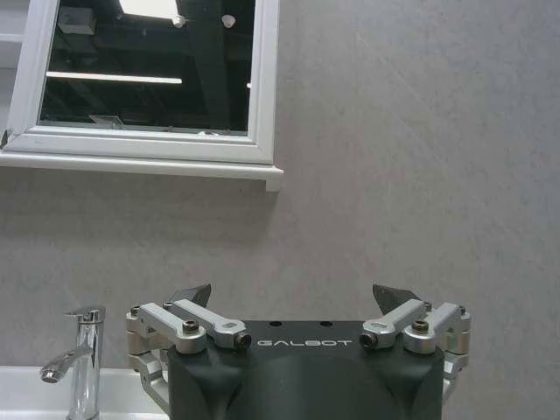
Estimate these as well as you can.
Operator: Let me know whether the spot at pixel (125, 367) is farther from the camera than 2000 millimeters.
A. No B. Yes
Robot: A
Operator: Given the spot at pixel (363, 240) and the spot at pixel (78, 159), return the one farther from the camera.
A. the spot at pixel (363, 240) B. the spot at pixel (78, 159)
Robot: A
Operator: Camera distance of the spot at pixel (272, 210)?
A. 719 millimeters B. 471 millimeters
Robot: A
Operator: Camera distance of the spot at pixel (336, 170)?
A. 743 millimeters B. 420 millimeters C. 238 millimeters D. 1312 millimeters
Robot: A
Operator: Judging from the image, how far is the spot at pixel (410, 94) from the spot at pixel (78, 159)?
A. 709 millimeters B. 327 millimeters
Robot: A
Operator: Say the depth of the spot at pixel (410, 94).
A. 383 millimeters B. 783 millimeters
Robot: B
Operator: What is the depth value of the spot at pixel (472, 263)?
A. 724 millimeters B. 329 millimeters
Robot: A
